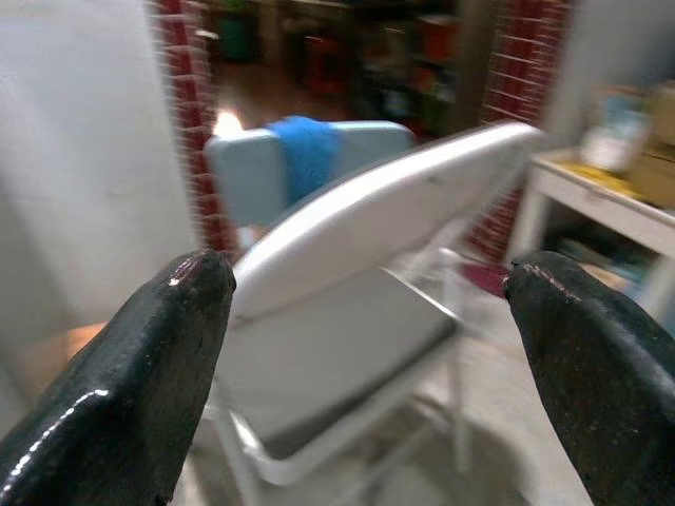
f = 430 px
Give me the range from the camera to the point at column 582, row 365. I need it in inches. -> 2.8 inches.
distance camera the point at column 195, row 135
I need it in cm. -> Looks like 89.8 centimeters.
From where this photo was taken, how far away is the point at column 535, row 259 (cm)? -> 9.1 centimeters, roughly.
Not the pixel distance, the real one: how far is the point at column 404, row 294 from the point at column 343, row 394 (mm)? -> Close to 238 millimeters.
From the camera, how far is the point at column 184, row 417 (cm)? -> Around 7.4 centimeters.
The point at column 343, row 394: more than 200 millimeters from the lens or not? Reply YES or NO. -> YES
